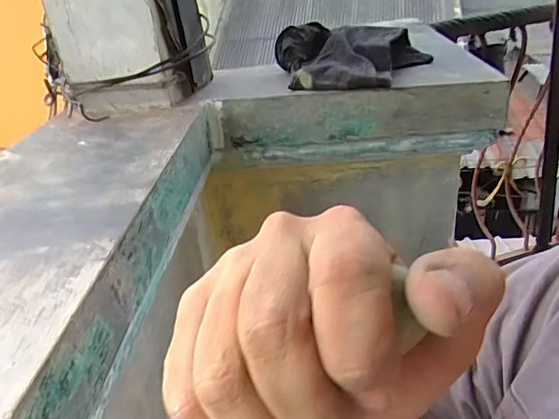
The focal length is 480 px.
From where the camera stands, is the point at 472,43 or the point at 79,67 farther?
the point at 472,43

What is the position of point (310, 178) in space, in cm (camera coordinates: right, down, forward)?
(5.0, -5.1, 78.1)

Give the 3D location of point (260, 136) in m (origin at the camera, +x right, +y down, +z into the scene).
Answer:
(-0.029, -0.109, 0.717)

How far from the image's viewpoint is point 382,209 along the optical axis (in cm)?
83.2

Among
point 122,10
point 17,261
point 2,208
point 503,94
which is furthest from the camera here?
point 503,94

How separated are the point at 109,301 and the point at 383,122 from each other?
494 mm

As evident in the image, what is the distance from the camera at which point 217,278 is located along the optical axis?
0.522ft

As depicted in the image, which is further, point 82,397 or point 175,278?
point 175,278

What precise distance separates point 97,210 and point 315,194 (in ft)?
1.468

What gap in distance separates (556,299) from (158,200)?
337 millimetres

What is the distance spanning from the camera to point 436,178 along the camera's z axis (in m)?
0.790

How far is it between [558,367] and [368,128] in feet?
1.664

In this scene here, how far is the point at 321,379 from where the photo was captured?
12.4 cm

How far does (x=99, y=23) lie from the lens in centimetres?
62.5

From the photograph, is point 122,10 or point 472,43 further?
point 472,43

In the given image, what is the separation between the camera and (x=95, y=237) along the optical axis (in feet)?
1.247

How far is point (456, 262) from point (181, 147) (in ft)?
1.533

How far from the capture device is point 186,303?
0.528 ft

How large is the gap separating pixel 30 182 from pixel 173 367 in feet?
1.383

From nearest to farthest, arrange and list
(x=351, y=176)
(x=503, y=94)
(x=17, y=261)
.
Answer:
(x=17, y=261) < (x=503, y=94) < (x=351, y=176)

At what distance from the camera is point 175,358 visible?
15.0cm

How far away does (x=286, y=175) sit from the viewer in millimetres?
770

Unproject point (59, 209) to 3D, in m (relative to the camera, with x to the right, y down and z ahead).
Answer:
(-0.199, 0.000, 0.434)
